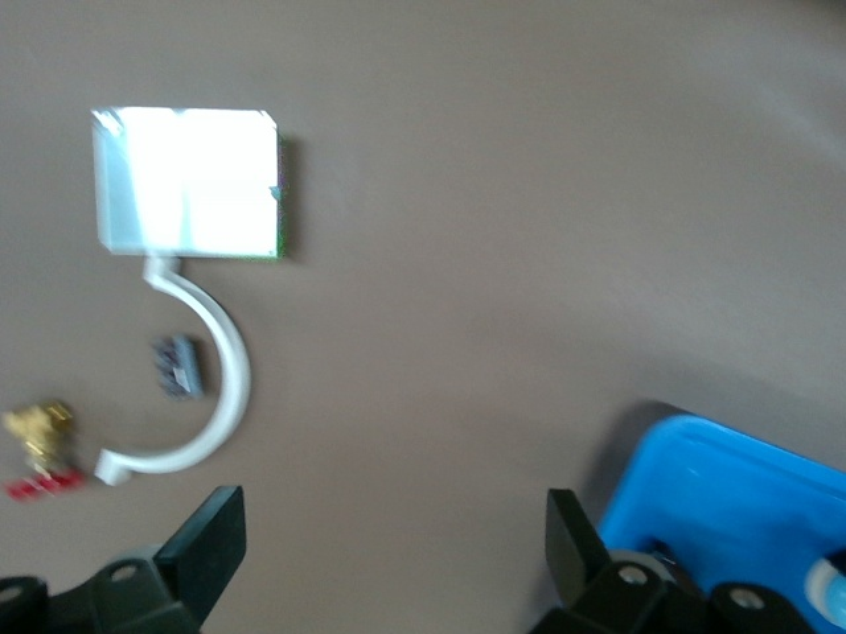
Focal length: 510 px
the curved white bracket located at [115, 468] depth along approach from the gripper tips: 25.5 cm
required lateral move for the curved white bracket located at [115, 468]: left
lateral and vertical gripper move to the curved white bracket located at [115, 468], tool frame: left 25.1 cm, down 8.3 cm
